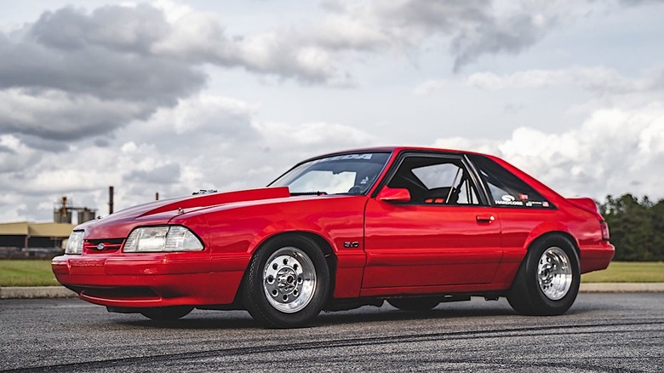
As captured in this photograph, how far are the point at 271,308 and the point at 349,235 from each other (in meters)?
0.87

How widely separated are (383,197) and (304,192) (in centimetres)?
79

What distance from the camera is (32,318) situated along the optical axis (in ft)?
23.5

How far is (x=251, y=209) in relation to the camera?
6305 mm

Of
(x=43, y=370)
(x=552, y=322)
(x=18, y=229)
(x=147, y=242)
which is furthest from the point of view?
(x=18, y=229)

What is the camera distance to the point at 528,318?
775cm

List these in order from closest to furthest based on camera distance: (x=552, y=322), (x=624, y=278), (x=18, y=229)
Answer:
(x=552, y=322) → (x=624, y=278) → (x=18, y=229)

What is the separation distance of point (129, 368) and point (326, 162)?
12.5ft

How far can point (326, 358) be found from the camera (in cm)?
474

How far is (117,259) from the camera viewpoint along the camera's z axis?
616 cm

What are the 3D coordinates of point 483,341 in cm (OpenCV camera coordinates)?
(100, 102, 571)

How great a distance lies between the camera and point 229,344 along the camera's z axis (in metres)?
5.37

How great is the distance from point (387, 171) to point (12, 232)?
78.4 meters

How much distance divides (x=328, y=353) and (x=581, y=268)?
4.35m

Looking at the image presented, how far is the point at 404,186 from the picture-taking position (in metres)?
7.58

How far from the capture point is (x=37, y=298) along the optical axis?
10727mm

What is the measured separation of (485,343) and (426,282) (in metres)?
1.70

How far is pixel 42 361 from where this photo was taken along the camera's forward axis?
4.55 m

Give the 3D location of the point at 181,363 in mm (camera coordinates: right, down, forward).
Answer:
(-785, 923, 4508)

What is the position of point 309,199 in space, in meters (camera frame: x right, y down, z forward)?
(-0.17, 0.10, 6.63)

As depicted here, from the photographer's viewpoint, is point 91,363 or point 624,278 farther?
point 624,278

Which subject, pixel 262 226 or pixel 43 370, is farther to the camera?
pixel 262 226

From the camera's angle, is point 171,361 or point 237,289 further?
point 237,289
